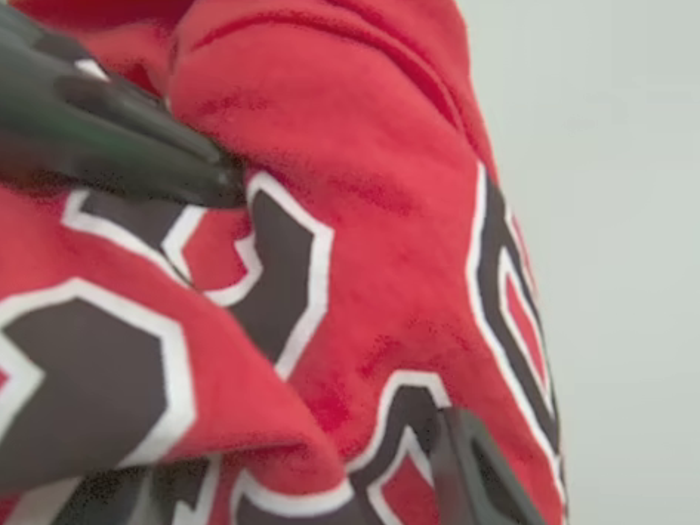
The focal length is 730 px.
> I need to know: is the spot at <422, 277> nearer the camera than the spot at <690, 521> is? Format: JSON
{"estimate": true}
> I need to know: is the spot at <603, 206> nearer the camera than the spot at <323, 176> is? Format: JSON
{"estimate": false}
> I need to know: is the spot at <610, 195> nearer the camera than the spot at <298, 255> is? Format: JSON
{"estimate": false}
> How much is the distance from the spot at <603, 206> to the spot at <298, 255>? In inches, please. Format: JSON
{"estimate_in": 22.1}
